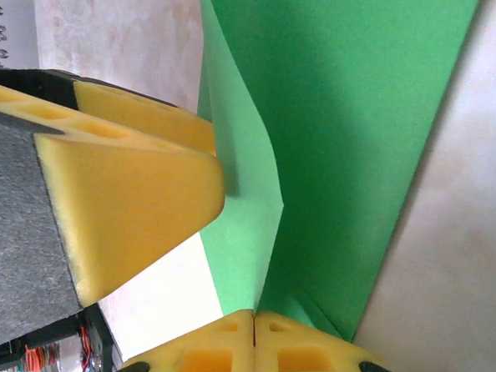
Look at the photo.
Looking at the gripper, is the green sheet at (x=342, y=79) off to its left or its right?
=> Right
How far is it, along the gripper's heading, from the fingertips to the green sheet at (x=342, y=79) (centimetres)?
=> Approximately 1.9 centimetres
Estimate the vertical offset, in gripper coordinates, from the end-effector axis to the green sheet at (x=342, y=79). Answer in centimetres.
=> 6.5 centimetres up
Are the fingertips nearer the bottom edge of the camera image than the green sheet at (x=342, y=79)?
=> Yes
